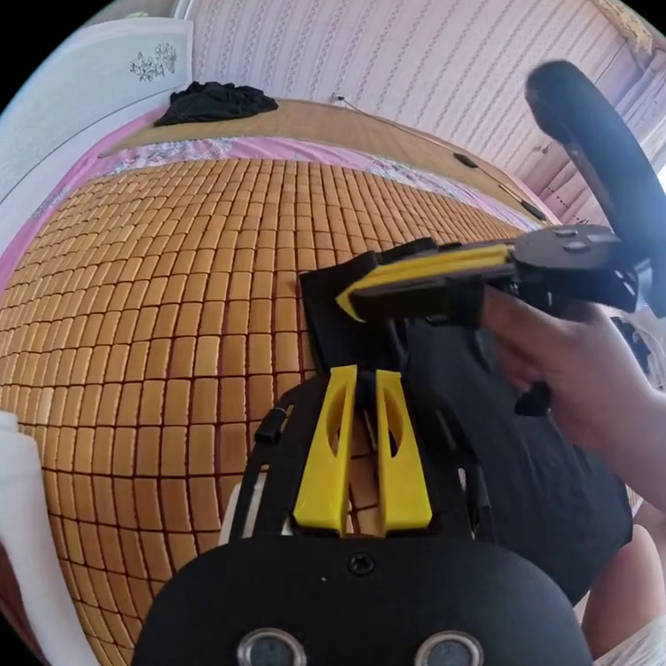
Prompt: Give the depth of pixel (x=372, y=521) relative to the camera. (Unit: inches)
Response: ~6.9 inches.

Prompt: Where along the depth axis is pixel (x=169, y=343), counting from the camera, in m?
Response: ~0.236 metres.

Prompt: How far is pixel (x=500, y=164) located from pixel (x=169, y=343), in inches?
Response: ~99.0 inches.

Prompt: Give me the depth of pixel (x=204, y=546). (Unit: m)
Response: ~0.140 metres.

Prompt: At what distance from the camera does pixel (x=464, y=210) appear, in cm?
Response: ~62.3 centimetres.

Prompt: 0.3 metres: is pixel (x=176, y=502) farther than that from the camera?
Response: No.

